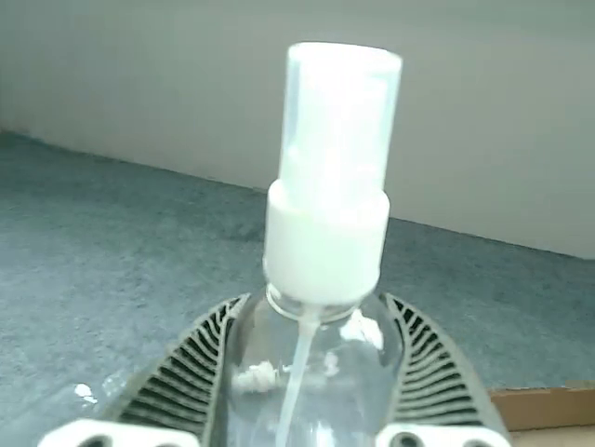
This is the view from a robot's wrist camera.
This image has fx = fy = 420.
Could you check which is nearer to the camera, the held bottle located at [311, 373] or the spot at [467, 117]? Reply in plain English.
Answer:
In the depth comparison of the held bottle located at [311, 373] and the spot at [467, 117], the closer one is the held bottle located at [311, 373].
